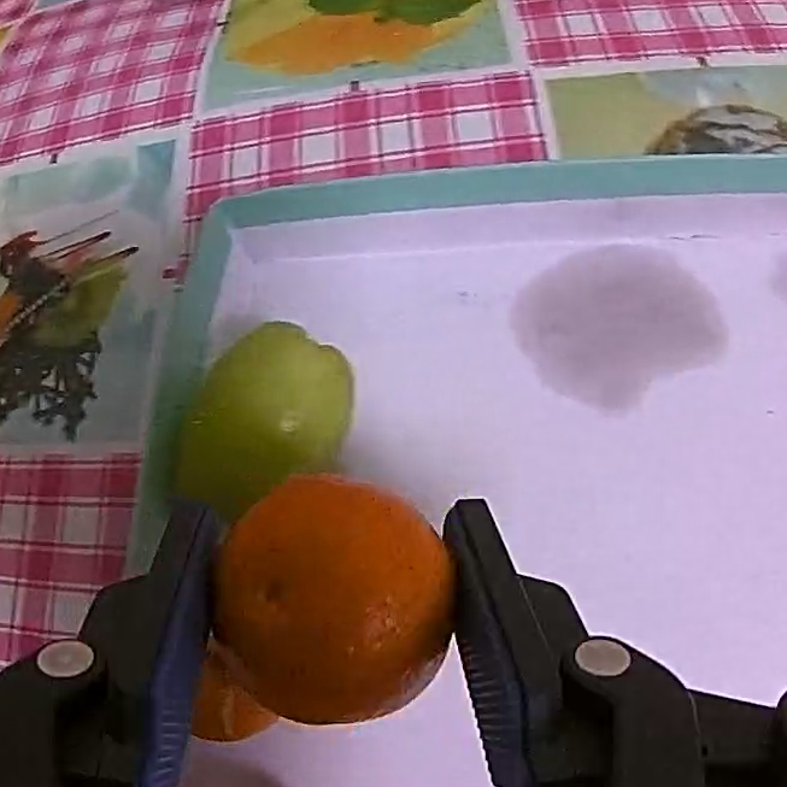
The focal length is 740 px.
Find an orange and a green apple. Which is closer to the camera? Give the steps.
Orange: pixel (334, 594), depth: about 9.3 cm
Green apple: pixel (265, 417), depth: about 16.3 cm
Depths: 9.3 < 16.3
Closer to the camera: orange
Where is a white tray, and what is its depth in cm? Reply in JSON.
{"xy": [688, 224], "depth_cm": 19.1}
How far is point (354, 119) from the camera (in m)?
0.240
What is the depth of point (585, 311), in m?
0.192
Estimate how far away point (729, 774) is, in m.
0.062
